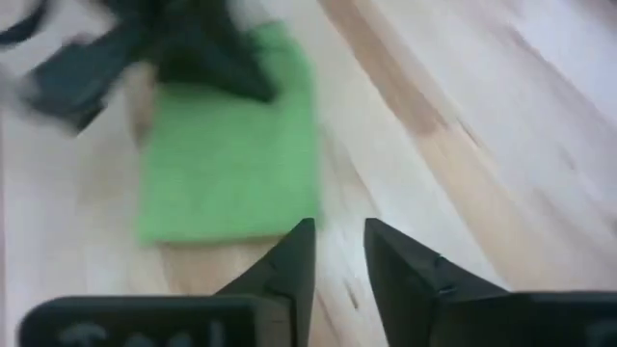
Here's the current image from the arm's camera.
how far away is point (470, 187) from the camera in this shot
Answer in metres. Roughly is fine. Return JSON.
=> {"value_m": 0.20}
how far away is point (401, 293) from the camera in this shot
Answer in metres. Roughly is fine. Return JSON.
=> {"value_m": 0.07}
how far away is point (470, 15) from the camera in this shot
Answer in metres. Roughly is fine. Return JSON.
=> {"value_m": 0.26}
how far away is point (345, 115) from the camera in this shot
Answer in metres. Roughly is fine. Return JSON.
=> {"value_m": 0.22}
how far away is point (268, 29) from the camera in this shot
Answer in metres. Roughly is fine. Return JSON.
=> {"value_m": 0.26}
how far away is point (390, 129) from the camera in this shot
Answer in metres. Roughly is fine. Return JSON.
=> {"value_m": 0.22}
